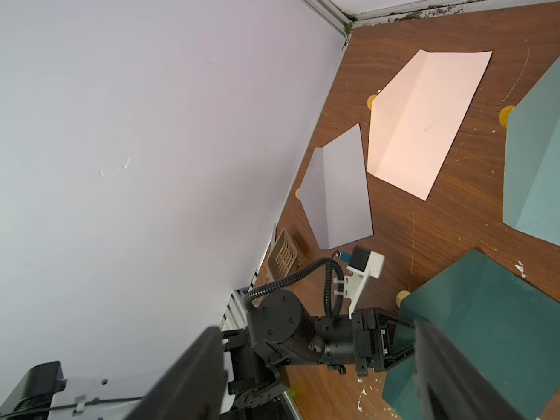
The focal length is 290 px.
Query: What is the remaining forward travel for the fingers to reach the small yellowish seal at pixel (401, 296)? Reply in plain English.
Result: About 24.6 centimeters.
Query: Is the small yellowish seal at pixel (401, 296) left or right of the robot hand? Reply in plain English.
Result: Confirmed: right.
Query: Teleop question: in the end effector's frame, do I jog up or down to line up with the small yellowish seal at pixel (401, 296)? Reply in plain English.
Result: Move down.
